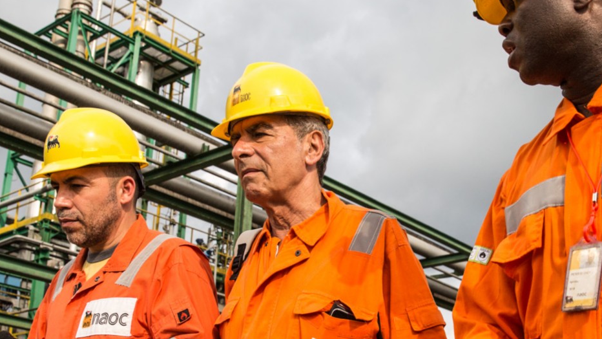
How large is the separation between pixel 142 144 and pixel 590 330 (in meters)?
8.47

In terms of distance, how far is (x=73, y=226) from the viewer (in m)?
3.20

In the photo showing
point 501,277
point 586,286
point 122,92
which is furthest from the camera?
point 122,92

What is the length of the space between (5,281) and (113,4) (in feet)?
23.8

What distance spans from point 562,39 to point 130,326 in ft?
5.84

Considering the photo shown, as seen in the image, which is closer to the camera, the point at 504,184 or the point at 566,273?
the point at 566,273

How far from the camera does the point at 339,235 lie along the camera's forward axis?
2.65 m

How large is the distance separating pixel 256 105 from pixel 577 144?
4.87 feet

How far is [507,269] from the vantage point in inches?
67.1

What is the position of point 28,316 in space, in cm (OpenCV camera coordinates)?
(-413, 225, 1248)

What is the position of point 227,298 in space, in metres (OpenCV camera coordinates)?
(-0.25, 0.44, 2.78)

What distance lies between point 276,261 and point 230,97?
76 centimetres

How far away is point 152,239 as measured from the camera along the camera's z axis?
3.07 m

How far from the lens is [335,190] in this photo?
813cm

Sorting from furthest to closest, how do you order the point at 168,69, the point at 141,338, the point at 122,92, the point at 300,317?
the point at 168,69, the point at 122,92, the point at 141,338, the point at 300,317

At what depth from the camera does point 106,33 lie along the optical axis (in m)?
19.6

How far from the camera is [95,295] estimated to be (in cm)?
292

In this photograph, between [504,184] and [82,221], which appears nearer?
[504,184]

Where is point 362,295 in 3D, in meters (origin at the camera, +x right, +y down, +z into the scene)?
(0.19, 0.39, 2.47)

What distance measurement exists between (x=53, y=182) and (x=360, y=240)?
1.51m

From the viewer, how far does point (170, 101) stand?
23.6 ft

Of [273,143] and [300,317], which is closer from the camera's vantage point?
[300,317]

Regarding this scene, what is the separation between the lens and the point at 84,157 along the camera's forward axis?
332cm
